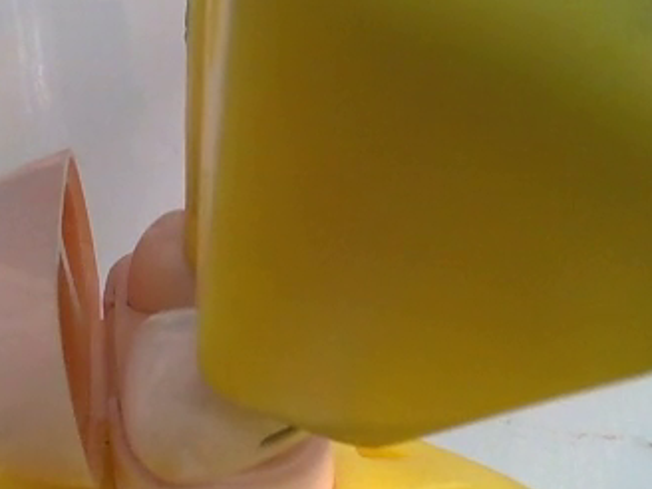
the surface at (249,390) depth value:
5.0 cm
estimated depth of the surface at (491,442):
28.9 cm
est. distance the surface at (116,90) to the surface at (10,273):
40.2 cm
the surface at (10,273) distance from viewpoint:
6.3 cm
the surface at (326,257) distance from lens:
4.0 cm
distant one of the surface at (440,466), the surface at (116,90):
the surface at (116,90)
the surface at (22,436) observed depth:
6.2 cm
